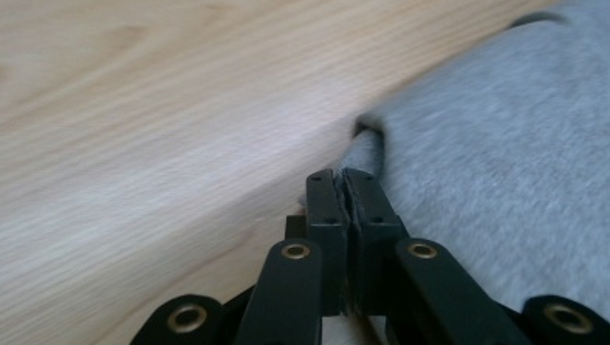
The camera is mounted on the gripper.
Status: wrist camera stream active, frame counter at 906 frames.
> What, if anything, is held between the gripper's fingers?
The gripper is pinching the edge of a piece of grey fabric.
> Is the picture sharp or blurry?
The picture is somewhat blurry, especially across the background.
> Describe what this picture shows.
A black two-fingered gripper pinches a fold of grey fabric lying on a light wood-grain surface.
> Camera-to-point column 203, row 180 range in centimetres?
12.0cm
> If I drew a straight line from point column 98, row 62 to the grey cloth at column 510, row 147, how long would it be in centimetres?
16.2cm
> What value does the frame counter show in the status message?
906 frames
